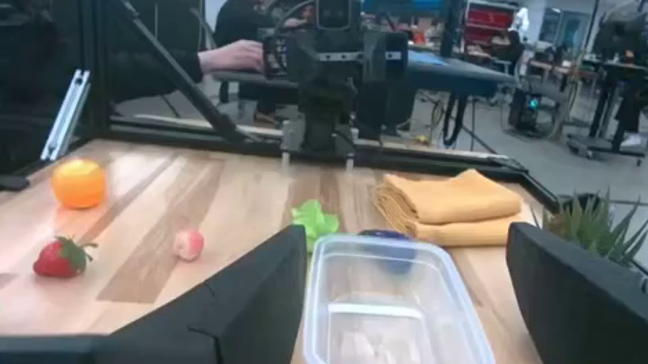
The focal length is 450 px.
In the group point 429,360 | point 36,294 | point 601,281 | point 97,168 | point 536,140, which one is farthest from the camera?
point 536,140

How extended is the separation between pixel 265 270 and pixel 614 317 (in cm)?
5.6

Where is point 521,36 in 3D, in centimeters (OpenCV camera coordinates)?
(216.4, -159.4, 469.8)

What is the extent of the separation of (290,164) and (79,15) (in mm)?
379

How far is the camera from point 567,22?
15.211 feet

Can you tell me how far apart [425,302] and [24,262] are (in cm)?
36.3

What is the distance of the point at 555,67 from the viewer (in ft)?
15.175

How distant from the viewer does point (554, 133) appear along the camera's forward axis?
14.807 ft

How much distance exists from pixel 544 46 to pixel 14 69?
16.703ft

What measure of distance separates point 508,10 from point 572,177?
214.8 cm

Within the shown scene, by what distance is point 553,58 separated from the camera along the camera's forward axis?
4695 mm

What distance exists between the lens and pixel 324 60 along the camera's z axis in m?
0.544

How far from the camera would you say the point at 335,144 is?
2.530ft

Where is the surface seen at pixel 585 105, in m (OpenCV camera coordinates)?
(2.809, -0.817, 4.572)

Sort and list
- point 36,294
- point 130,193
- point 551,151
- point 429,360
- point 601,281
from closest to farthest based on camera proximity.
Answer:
1. point 601,281
2. point 429,360
3. point 36,294
4. point 130,193
5. point 551,151

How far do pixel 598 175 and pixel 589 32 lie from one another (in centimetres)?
183.3

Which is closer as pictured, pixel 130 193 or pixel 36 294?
pixel 36 294

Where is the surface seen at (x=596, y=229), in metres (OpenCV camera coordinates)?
(0.232, 0.041, 0.365)

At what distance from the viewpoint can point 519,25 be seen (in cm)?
467.8

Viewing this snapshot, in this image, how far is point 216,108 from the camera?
0.751 m

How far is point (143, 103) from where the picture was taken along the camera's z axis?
85.3cm

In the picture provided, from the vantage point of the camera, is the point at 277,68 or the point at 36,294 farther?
the point at 277,68

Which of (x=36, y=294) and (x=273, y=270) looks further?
(x=36, y=294)
